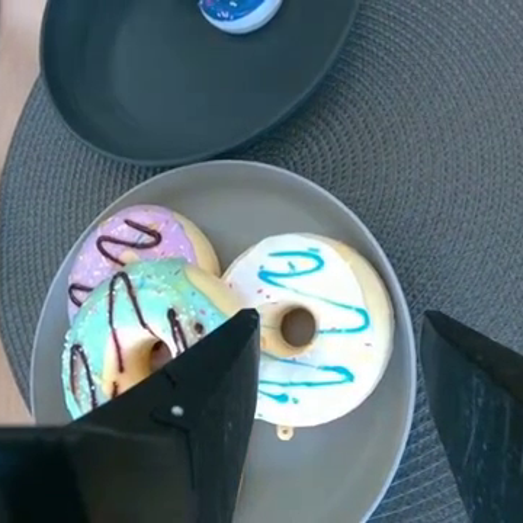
Query: If the robot's leftward approach in the camera view was meant to end in line with the pink donut @ (137, 246), which error did it make, stopped short or overshot?
Result: stopped short
Query: In pixel coordinates with the origin at the top-left and y increasing downward, which has the larger y value: the white donut @ (308, 334) or the pink donut @ (137, 246)?
Result: the white donut
Query: If I'm facing the camera, should I look to my right or left of the green donut @ (144, 342) to find the white donut @ (308, 334)?
Result: left
Query: If the white donut @ (308, 334) and the green donut @ (144, 342) swapped places, which one would move leftward in the picture, the white donut @ (308, 334) or the green donut @ (144, 342)?
Result: the white donut
Query: If you index the photo as a matrix with rows counted from the top, does the white donut @ (308, 334) sit in a later row than the pink donut @ (137, 246)?
Result: yes
Query: If the image centre were the origin and the x-axis pointed left, would the pink donut @ (137, 246)'s x value be positive or negative?
Result: positive
